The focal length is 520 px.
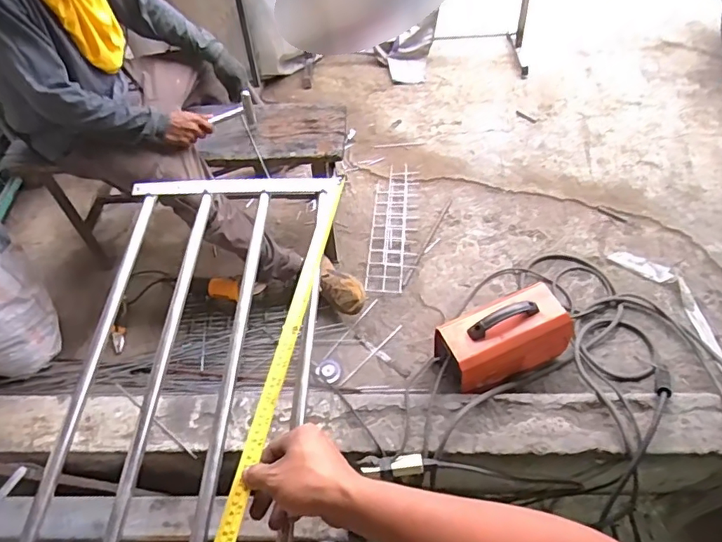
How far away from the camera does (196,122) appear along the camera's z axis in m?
1.310

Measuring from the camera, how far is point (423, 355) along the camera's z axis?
1.443 meters

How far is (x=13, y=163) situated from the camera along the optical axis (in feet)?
4.644

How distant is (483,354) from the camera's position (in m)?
1.213

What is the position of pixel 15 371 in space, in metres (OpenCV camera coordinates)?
(-0.931, 0.270, 1.413)

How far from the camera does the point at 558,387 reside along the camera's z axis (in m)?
1.338

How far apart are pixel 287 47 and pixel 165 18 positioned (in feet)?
2.703

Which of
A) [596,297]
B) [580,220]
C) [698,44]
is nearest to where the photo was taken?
[596,297]

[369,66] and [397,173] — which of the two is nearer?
[397,173]

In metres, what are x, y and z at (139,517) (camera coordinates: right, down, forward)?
(-0.291, 0.325, 0.686)

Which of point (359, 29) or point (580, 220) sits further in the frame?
point (359, 29)

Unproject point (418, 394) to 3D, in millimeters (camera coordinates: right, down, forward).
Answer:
(144, 306, 1283)

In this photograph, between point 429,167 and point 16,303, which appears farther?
point 429,167

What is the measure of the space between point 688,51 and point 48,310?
8.839 feet

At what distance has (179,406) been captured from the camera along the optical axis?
1.403 meters

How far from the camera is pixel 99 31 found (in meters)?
1.234

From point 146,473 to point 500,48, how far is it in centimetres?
212.7

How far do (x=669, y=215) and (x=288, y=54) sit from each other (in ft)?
5.180

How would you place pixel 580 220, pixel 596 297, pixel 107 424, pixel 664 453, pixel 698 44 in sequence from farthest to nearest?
pixel 698 44, pixel 580 220, pixel 596 297, pixel 107 424, pixel 664 453

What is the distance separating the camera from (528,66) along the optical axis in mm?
2182

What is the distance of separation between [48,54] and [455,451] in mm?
1247

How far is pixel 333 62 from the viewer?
2306 mm

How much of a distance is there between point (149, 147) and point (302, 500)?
105.8 cm
